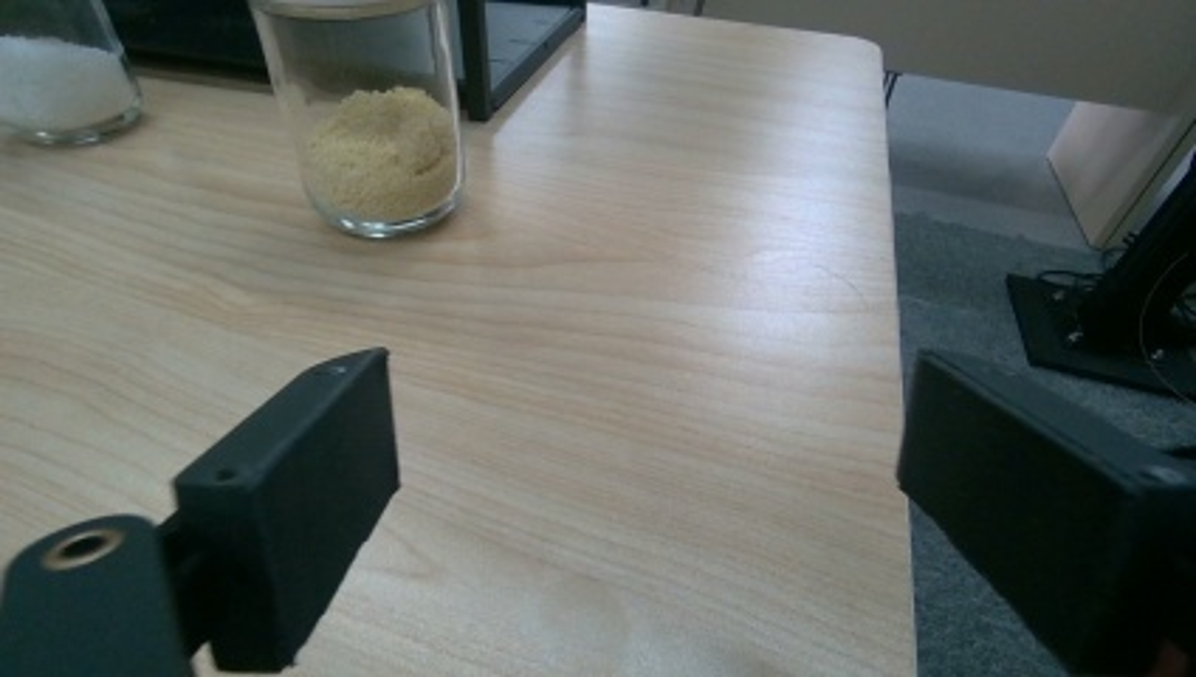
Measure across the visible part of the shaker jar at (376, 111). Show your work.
Actual span ≈ 5.8 cm
Endpoints: (285, 122), (456, 102)
Span in the image = sqrt((456 - 285)^2 + (122 - 102)^2) = 172 px
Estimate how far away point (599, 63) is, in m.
0.391
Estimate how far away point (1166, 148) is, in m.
1.301
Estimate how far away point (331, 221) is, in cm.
22.8
